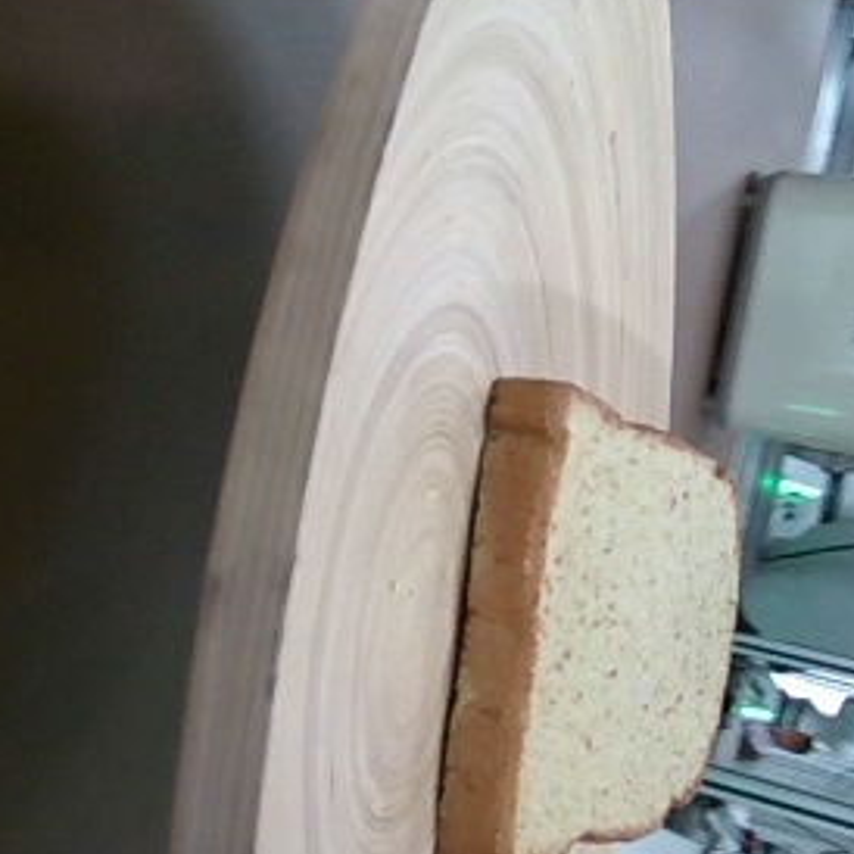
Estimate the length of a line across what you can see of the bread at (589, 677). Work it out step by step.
True size: about 9.9 cm
Edge pixels: (569, 849), (621, 419)
Size in pixels = sqrt((621 - 569)^2 + (849 - 419)^2) = 433 px
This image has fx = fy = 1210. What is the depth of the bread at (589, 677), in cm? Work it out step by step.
Depth = focal length * true size / size in pixels = 1210 * 9.9 / 433 = 27.7 cm
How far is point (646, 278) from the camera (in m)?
0.315
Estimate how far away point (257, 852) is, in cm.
11.4
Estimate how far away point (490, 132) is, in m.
0.209
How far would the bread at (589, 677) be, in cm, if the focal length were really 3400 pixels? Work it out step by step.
Depth = focal length * true size / size in pixels = 3400 * 9.9 / 433 = 77.7 cm
